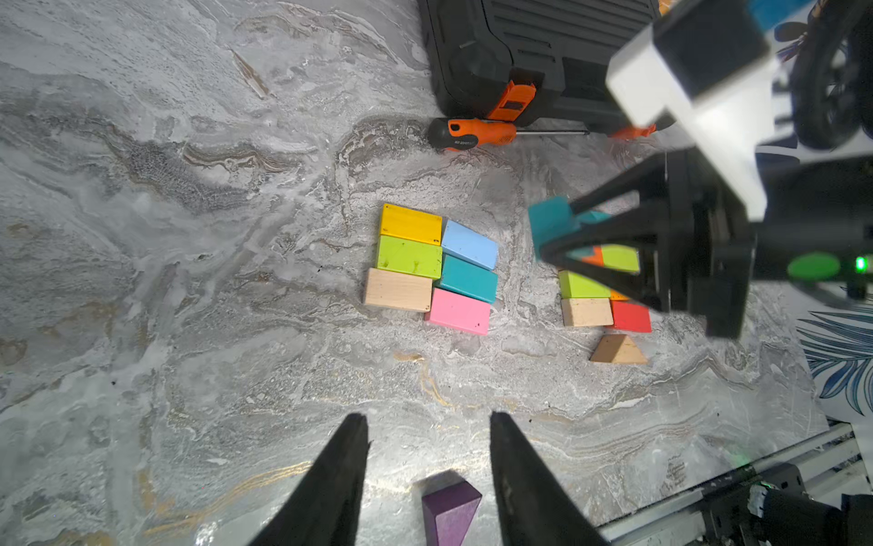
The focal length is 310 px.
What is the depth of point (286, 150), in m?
0.28
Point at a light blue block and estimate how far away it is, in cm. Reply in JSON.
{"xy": [465, 245], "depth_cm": 30.3}
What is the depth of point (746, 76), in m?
0.12
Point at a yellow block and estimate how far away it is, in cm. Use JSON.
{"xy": [410, 224], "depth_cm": 28.8}
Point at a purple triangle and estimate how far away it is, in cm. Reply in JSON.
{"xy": [450, 507], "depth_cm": 23.5}
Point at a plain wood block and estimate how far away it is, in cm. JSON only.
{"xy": [398, 290], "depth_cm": 26.9}
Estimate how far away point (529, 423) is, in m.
0.30
